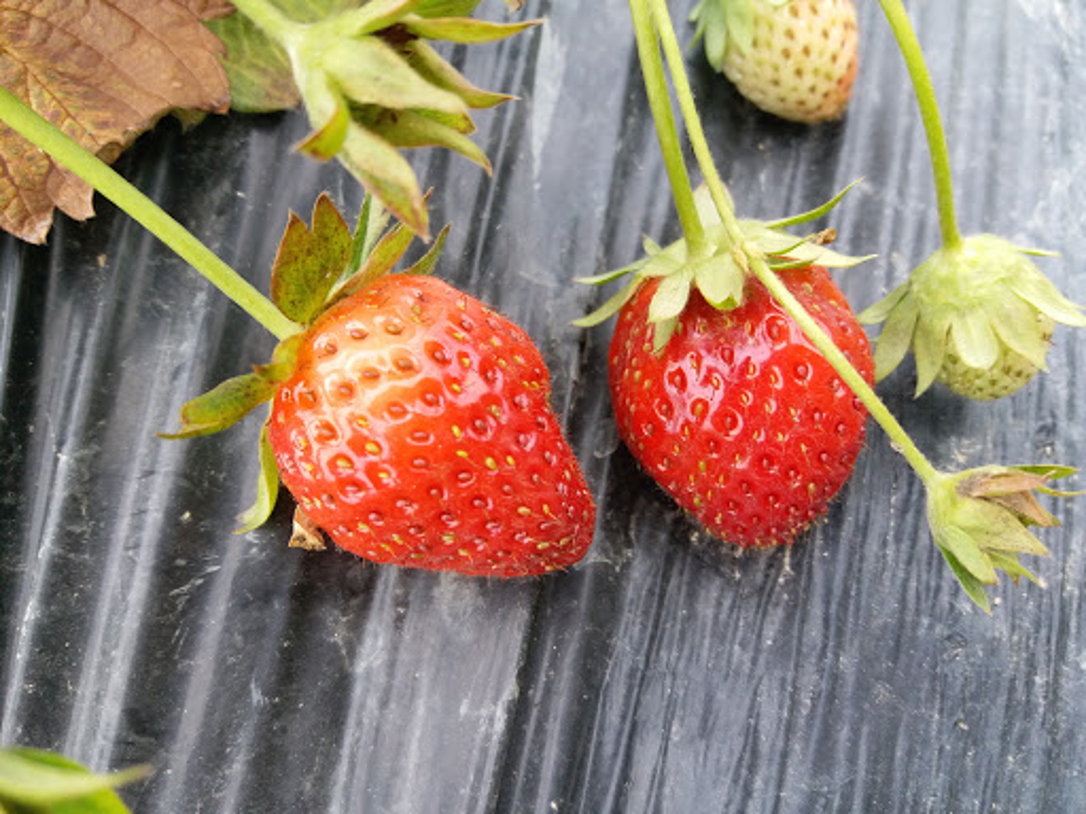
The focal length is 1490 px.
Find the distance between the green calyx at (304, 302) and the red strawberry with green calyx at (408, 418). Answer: Approximately 0.016 metres.
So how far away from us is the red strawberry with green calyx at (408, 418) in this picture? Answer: Approximately 0.144 metres.
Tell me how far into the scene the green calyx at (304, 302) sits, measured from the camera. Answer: Approximately 0.148 metres.
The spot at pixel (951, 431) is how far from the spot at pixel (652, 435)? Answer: Approximately 0.046 metres.
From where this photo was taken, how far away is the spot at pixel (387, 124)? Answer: Approximately 0.136 metres.
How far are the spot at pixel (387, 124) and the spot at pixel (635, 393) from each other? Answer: Approximately 0.045 metres.
